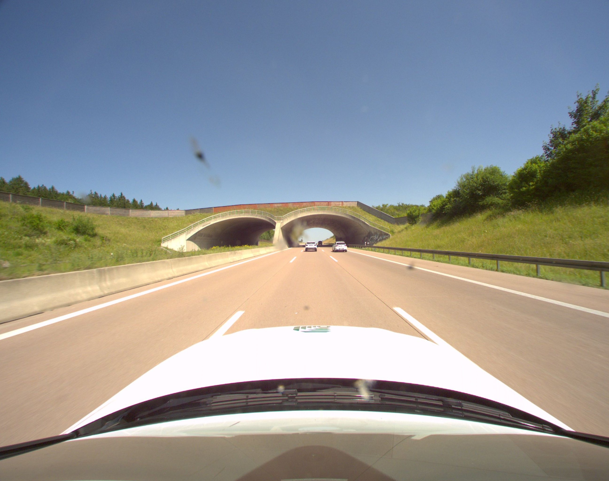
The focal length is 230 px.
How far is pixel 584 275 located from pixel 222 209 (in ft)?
213

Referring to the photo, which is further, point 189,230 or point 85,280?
point 189,230

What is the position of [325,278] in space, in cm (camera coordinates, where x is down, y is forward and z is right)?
(160, 929, 70)

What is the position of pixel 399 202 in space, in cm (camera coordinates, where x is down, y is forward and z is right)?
(-976, 6197, 2453)

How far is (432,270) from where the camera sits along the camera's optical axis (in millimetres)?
11295

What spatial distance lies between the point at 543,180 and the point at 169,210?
70654 millimetres

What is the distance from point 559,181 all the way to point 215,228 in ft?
206

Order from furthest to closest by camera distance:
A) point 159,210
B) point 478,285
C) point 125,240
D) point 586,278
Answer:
point 159,210 → point 125,240 → point 586,278 → point 478,285

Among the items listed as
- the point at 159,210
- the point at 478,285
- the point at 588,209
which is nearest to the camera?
the point at 478,285

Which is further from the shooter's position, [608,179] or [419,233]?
[419,233]

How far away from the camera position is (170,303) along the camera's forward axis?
587 centimetres

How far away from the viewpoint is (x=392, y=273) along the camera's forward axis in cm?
1041

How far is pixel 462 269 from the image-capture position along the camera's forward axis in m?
11.6

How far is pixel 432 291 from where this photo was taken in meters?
6.75

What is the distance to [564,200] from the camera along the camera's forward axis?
1719 cm

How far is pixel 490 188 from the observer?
84.9ft

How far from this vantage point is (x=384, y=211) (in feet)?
194

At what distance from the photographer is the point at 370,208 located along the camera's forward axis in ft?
193

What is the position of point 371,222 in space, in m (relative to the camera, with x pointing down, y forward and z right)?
(-3.82, 52.83, 14.50)

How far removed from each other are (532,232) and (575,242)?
13.5 ft

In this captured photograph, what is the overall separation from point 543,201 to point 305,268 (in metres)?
21.8

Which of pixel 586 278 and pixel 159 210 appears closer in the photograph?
pixel 586 278

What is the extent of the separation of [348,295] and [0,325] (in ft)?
24.2
